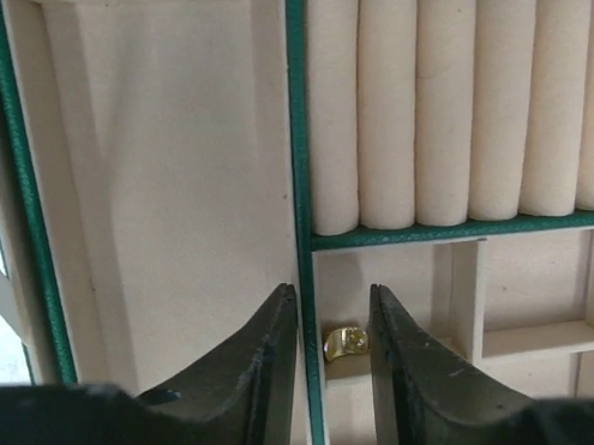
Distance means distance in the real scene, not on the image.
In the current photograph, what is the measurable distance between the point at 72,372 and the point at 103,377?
1.4 cm

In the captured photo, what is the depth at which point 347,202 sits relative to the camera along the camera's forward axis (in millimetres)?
140

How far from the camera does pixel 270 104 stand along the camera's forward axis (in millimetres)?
142

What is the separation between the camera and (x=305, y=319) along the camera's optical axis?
0.146 meters

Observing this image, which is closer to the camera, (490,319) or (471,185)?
(471,185)

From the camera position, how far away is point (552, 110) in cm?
13.6

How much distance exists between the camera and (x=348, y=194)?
0.139 m

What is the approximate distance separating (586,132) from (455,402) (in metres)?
0.107

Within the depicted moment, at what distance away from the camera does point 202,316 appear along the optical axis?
0.159m

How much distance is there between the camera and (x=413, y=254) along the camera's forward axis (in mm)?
160

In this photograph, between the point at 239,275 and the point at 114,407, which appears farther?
the point at 239,275

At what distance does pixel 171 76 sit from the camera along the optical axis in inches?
5.52

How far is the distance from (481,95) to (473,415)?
98 millimetres

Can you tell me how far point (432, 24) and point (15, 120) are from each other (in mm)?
103

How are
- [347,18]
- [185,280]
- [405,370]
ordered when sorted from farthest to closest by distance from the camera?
[185,280], [347,18], [405,370]

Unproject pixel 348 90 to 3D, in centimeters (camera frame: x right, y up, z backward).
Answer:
(1.3, 3.4, -13.2)

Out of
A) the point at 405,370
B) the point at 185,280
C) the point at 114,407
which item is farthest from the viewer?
the point at 185,280

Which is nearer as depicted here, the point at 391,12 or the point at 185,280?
the point at 391,12

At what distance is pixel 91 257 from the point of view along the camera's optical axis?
152 mm

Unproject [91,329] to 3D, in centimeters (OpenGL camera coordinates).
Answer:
(-5.9, -3.1, -15.2)

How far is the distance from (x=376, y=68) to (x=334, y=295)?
68 mm

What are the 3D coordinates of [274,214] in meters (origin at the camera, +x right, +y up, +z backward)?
(-0.006, 0.002, -0.153)

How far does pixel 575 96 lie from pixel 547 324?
0.258 feet
